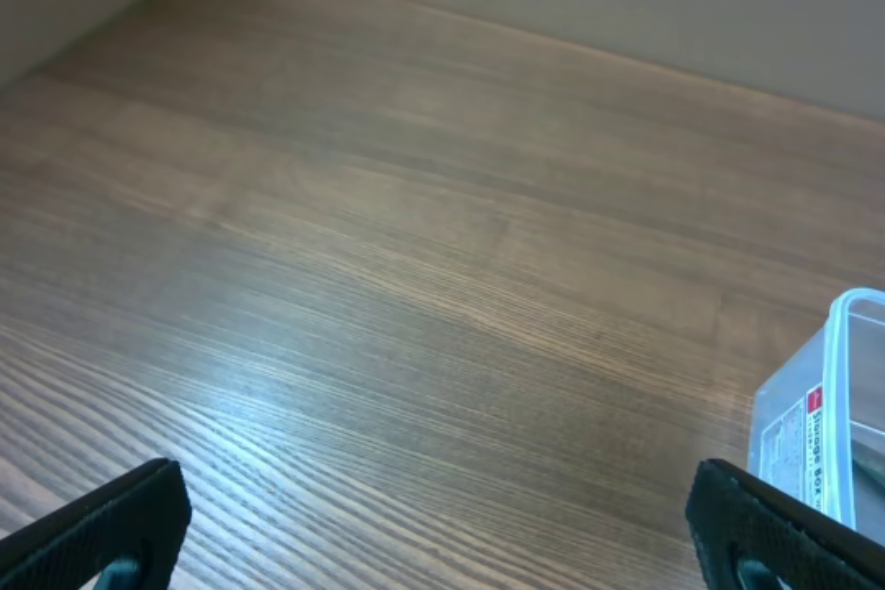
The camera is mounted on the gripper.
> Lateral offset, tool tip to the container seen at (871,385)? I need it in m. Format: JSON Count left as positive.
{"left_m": -0.253}
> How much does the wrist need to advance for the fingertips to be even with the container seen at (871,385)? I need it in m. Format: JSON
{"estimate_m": 0.186}
